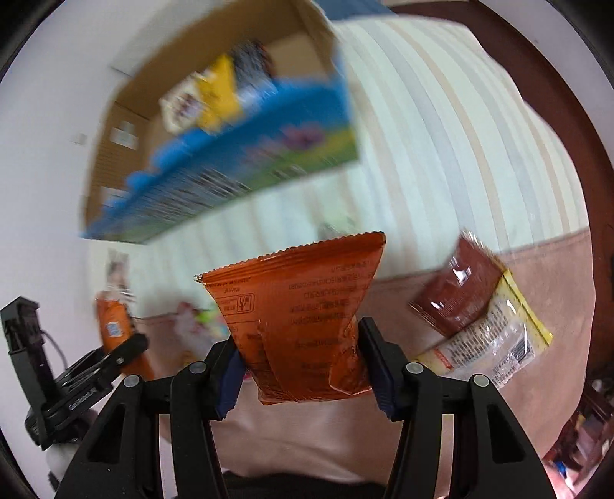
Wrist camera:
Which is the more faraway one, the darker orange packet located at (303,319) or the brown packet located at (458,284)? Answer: The brown packet
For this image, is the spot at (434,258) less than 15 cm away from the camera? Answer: No
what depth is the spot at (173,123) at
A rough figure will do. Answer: 28 cm
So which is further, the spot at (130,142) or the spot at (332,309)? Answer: The spot at (130,142)
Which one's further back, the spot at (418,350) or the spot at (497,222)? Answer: The spot at (418,350)
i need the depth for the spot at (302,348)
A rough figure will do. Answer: 8 cm
